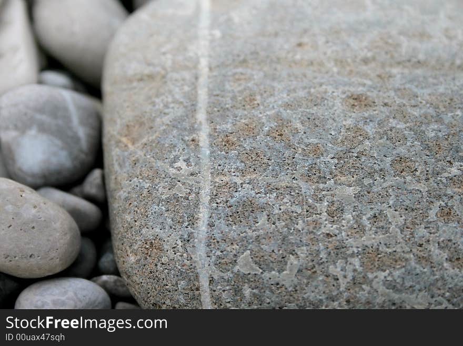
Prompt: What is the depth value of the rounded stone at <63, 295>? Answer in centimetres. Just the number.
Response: 32.6

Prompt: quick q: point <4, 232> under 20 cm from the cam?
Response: No

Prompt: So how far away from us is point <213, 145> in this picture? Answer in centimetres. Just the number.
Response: 34.6

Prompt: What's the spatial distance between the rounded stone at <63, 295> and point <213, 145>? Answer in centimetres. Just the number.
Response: 9.7

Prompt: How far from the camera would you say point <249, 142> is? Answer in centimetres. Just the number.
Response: 34.5

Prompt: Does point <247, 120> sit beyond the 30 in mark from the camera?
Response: No

